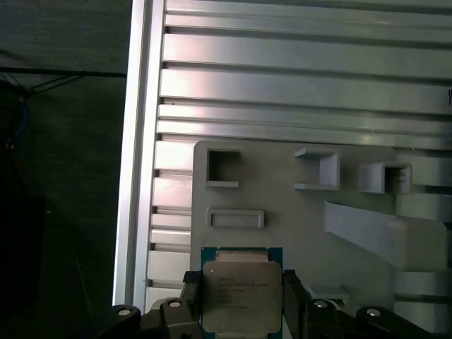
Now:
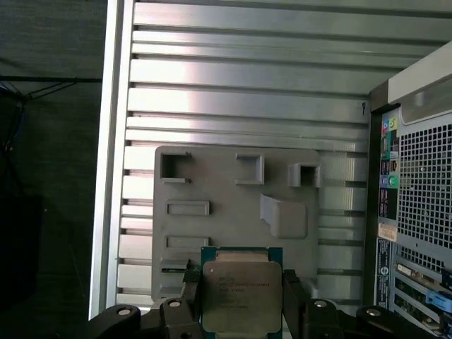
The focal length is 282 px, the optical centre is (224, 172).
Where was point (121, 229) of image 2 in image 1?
[150, 244]
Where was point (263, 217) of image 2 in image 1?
[328, 229]
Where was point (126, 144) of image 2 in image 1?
[156, 138]
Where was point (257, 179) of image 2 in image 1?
[323, 182]
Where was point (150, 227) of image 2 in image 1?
[186, 241]
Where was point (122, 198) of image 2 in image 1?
[152, 205]
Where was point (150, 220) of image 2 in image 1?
[187, 233]
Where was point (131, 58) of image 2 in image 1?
[164, 32]
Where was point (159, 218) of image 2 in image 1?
[199, 231]
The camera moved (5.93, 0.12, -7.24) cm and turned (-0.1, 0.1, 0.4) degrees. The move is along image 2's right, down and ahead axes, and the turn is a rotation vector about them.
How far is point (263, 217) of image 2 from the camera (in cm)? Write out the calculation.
In image 1: (328, 229)
Lens distortion: small
Corrected for the turn = (328, 229) rotated by (0.1, -0.1, -0.4) degrees = (328, 228)
Disparity in x = 328 - 263 = 65 px
Pixels from centre = 328 - 224 = 104 px
Depth = (focal length * move right - pixels from centre * move ahead) / disparity = (282 * 5.93 - 104 * (-7.24)) / 65 = (1672.26 - (-752.96)) / 65 = 2425.22 / 65 = 37.3 cm
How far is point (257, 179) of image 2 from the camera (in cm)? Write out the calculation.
In image 1: (323, 182)
Lens distortion: small
Corrected for the turn = (323, 182) rotated by (0.1, -0.1, -0.4) degrees = (323, 181)
Disparity in x = 323 - 257 = 66 px
Pixels from centre = 323 - 224 = 99 px
Depth = (focal length * move right - pixels from centre * move ahead) / disparity = (282 * 5.93 - 99 * (-7.24)) / 66 = (1672.26 - (-716.76)) / 66 = 2389.02 / 66 = 36.2 cm
